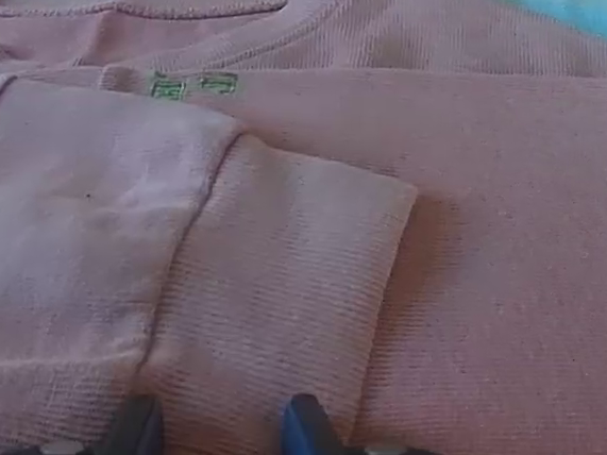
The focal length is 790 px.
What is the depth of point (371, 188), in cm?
21.1
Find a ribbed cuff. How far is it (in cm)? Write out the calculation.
Pixel: (277, 277)
Edge pixels: (162, 301), (367, 360)
Span in the image = sqrt((367 - 162)**2 + (360 - 301)**2) = 213 px
Real span ~ 5.0 cm
Distance = focal length * real span / span in the image = 790 * 5.0 / 213 = 18.5 cm
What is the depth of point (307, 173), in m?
0.217
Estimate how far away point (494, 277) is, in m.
0.188
